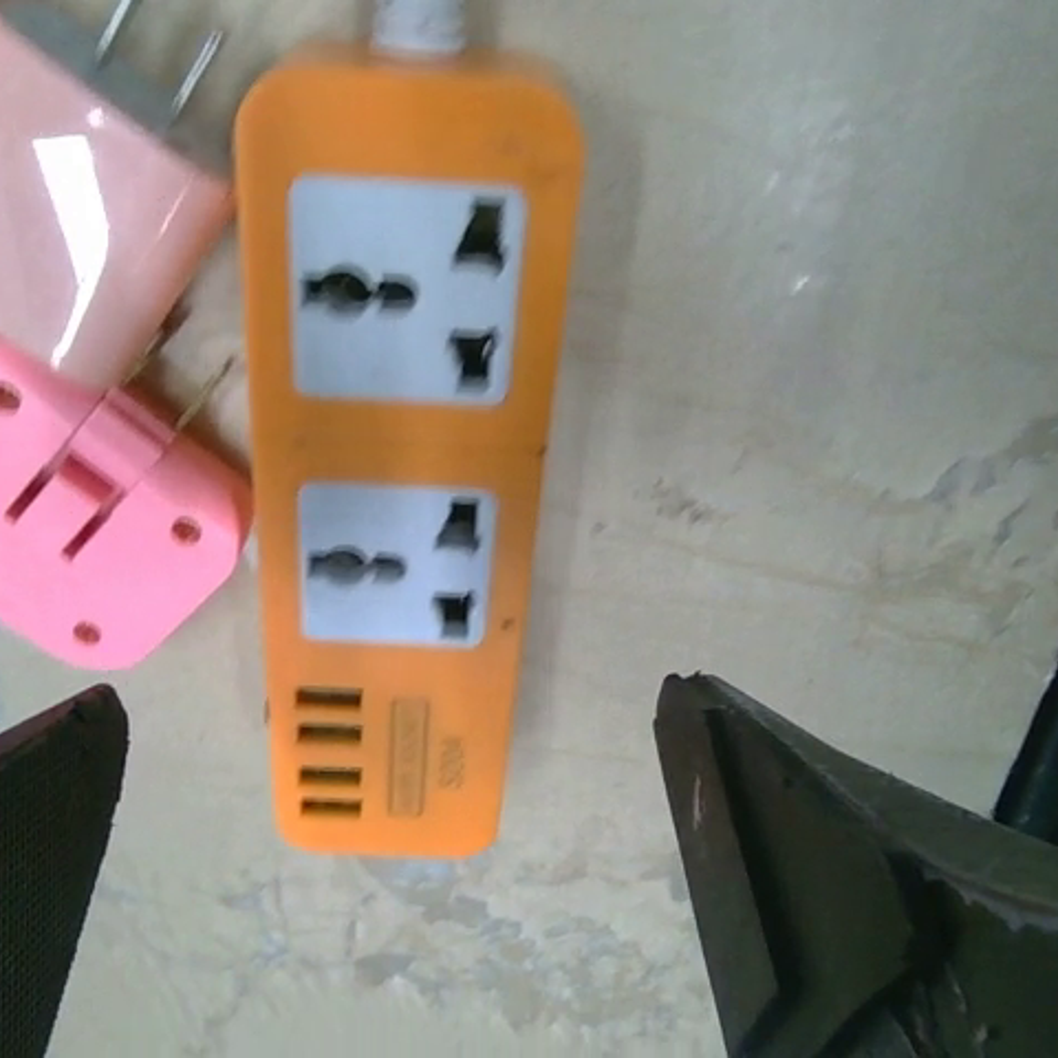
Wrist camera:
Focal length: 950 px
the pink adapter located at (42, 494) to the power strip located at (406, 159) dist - 96 mm
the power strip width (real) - 48 mm
